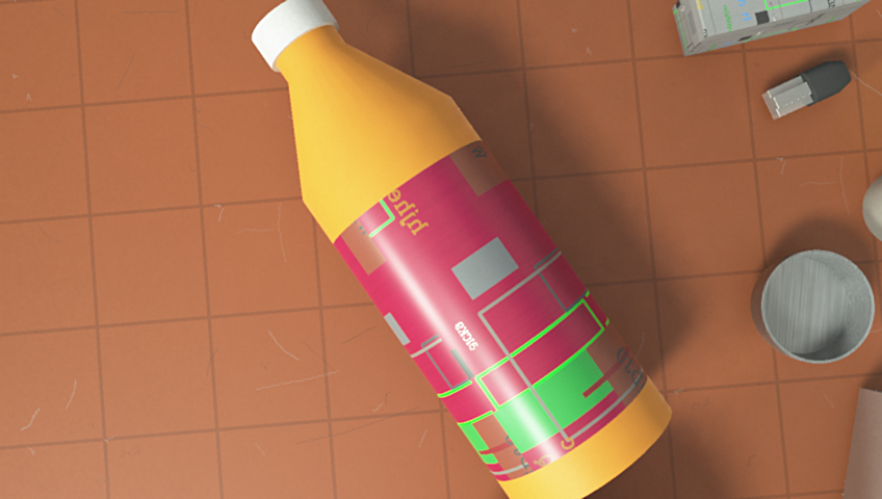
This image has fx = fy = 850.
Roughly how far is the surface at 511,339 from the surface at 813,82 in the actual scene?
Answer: About 0.17 m.
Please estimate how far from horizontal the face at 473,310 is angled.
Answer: About 11°.
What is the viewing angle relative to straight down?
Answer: About 3°.
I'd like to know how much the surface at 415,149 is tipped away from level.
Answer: About 18°.
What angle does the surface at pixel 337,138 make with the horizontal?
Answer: About 34°.
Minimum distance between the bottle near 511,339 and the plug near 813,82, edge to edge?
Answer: About 0.11 m.
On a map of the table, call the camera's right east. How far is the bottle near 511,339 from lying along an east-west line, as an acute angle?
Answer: About 55°.
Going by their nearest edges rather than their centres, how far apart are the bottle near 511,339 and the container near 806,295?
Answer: About 0.05 m.
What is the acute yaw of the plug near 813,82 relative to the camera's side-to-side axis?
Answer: About 25°.
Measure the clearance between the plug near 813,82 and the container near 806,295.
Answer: About 0.05 m.
